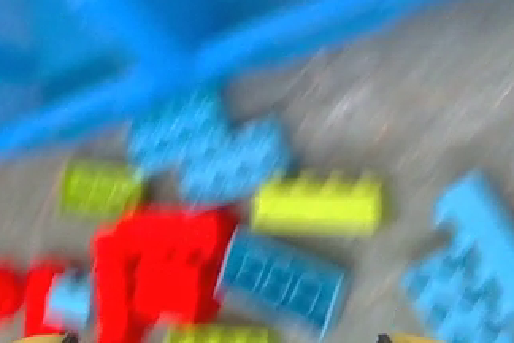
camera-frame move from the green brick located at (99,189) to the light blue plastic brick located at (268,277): 0.102 m right, 0.039 m down and 0.069 m back
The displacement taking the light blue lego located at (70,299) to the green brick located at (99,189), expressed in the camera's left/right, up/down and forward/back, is 0.013 m right, 0.064 m up and 0.020 m forward.
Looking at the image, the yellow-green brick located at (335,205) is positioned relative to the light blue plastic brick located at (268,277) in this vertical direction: up.
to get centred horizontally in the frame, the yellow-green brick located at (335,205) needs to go left.
